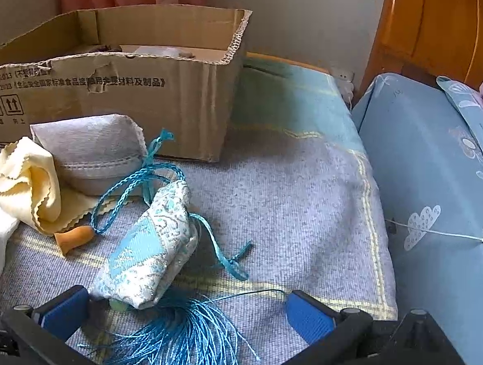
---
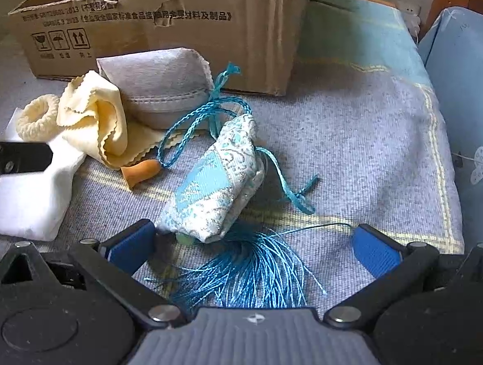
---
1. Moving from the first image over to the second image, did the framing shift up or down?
Down.
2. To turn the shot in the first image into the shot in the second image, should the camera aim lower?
Yes.
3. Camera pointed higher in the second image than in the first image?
No.
